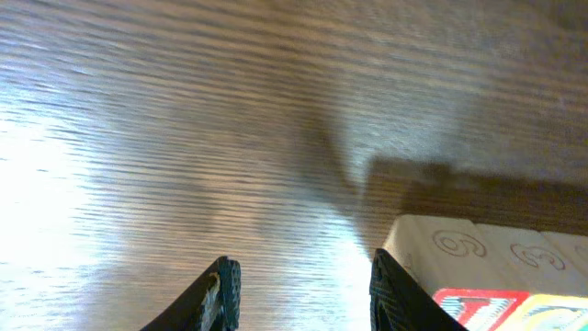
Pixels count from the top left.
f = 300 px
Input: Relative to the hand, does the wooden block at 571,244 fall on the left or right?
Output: Right.
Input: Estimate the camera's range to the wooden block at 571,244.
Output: Approximately 11 centimeters.
